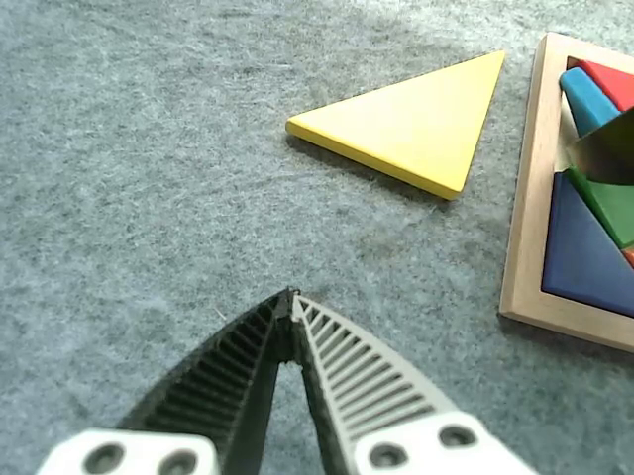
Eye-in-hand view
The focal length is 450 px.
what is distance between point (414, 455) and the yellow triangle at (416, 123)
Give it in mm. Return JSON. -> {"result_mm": 124}
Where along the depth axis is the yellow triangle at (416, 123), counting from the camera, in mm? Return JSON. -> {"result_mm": 166}
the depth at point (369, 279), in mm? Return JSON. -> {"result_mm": 157}
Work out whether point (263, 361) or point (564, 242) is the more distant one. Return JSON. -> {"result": "point (564, 242)"}
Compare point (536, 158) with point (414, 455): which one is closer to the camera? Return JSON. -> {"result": "point (414, 455)"}
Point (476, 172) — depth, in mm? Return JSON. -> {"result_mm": 174}
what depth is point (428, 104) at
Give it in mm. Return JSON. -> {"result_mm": 168}
